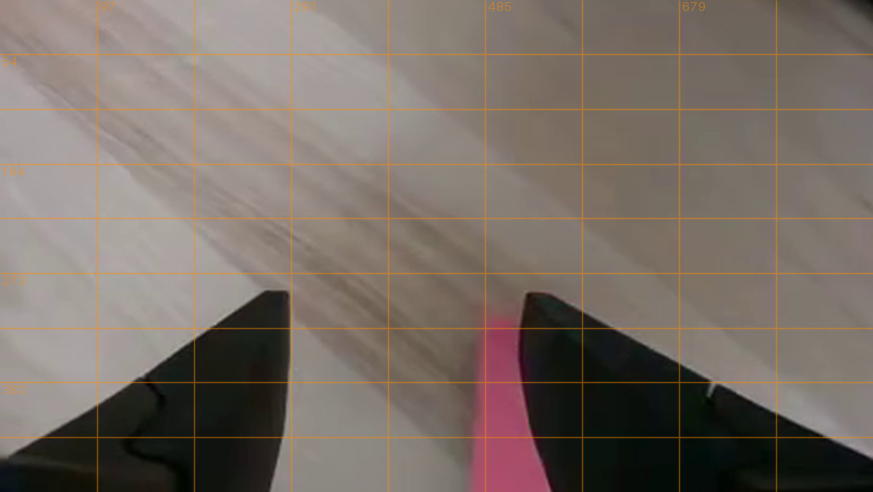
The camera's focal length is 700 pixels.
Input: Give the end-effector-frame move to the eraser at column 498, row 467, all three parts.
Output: Right by 1.7 cm; down by 3.0 cm; forward by 0.3 cm
